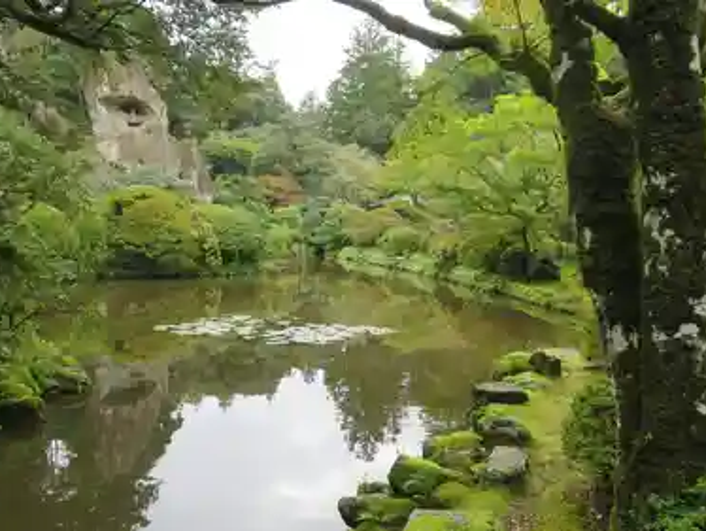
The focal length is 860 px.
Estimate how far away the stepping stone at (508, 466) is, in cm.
677.1
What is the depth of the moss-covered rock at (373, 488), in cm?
699.0
